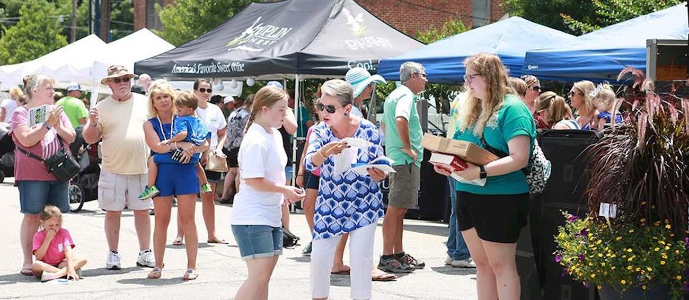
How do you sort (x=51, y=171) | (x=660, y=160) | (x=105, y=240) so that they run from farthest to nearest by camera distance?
(x=105, y=240)
(x=51, y=171)
(x=660, y=160)

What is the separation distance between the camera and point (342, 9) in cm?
1603

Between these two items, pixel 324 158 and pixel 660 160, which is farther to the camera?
pixel 324 158

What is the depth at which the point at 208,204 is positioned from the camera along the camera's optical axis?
427 inches

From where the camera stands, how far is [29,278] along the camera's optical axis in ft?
28.5

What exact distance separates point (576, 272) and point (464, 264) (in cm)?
394

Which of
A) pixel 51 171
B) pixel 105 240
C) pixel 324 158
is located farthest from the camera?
pixel 105 240

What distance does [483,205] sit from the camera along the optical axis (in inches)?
235

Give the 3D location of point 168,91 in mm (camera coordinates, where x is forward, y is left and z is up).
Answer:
(8617, 1541, 509)

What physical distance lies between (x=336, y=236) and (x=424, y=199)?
712cm

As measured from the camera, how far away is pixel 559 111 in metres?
9.67

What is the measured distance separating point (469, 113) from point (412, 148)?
286 centimetres

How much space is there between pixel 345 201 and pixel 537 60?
5197 millimetres

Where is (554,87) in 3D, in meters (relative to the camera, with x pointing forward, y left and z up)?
(17.94, -3.83, 1.14)

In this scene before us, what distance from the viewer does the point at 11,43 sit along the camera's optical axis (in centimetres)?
4662

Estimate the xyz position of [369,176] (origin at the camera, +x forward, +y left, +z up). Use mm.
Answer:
(6395, -164, -174)

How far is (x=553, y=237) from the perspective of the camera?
639cm

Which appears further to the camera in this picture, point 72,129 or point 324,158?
point 72,129

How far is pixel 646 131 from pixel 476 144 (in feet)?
3.71

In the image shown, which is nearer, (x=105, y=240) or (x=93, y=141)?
(x=93, y=141)

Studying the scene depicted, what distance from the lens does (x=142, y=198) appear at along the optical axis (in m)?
8.63

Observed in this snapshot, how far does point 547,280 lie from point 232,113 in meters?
9.03

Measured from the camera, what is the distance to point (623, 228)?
5.31 m
